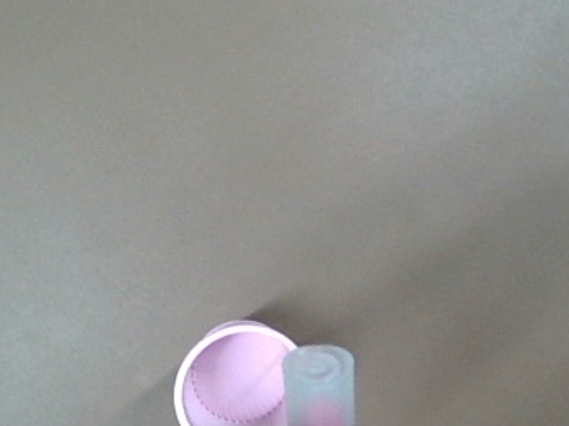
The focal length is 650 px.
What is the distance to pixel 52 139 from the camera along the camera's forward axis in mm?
524

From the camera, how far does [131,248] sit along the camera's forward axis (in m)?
0.520

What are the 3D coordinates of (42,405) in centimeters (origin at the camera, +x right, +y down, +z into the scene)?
(-18.0, 14.5, 50.2)

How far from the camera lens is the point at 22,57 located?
0.528 metres

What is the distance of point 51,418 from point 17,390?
1.28 inches

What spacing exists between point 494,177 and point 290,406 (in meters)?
0.454

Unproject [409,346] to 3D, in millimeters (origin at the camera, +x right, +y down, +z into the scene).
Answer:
(105, 112, 530)

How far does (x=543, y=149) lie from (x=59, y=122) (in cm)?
40.3

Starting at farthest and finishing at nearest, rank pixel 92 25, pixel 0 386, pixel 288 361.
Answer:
pixel 92 25, pixel 0 386, pixel 288 361

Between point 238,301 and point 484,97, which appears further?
point 484,97

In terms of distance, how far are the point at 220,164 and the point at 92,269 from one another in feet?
0.417

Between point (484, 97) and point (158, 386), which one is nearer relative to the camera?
point (158, 386)

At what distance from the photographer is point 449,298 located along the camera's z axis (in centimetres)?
53.7

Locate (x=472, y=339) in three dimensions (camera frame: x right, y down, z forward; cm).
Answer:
(16.1, 10.9, 53.5)

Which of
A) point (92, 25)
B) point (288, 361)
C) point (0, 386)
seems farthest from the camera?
point (92, 25)

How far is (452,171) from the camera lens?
0.550m

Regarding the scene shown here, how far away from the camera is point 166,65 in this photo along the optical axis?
537mm

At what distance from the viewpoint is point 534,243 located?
549 mm

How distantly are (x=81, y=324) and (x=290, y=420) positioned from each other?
0.399 meters

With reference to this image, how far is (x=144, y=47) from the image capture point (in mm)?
537

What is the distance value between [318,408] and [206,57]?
0.441 m

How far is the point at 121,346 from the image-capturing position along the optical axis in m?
0.511

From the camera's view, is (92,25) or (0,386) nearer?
(0,386)
